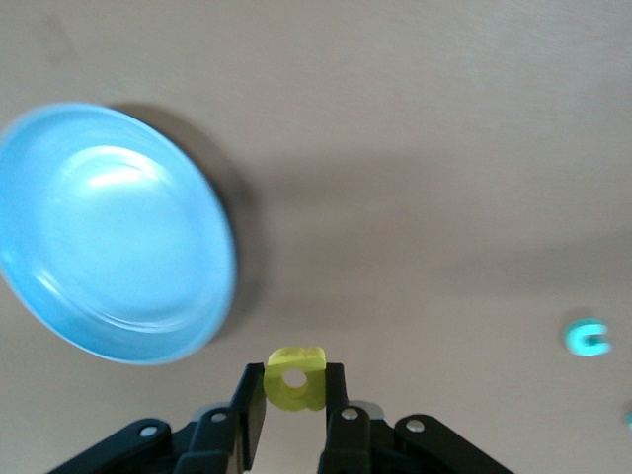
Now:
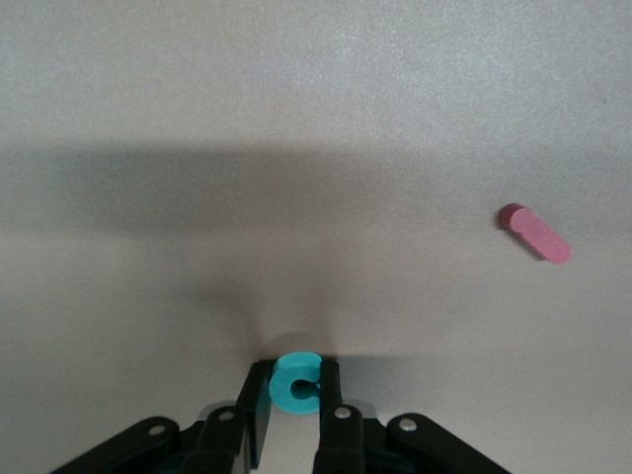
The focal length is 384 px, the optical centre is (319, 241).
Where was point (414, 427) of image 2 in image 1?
on the gripper
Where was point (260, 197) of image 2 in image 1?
[559, 233]
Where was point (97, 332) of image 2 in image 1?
[459, 320]
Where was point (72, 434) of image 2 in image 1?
[440, 380]
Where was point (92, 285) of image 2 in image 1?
[458, 294]
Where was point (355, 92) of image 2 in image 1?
[618, 168]
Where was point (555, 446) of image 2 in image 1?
out of view
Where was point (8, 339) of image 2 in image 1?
[409, 328]
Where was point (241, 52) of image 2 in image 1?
[548, 161]
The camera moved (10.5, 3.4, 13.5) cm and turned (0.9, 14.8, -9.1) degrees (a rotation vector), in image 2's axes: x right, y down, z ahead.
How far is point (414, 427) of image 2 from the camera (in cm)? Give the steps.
Same point in image 1: it moves with the camera, so can't triangulate
Depth ≈ 10.8 cm
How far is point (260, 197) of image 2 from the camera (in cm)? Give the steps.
Same point in image 1: (559, 233)
Lens distortion: small
With the camera's turn undone = (559, 233) rotated by (-0.9, -14.8, 9.1) degrees = (436, 266)
Disparity in x = 436 - 260 = 176 px
Pixels from centre = 436 - 319 = 117 px
Depth = (focal length · move right - pixels from centre · move ahead) / disparity = (384 · 10.5 - 117 · 13.5) / 176 = (4032 - 1579.5) / 176 = 2452.5 / 176 = 13.9 cm
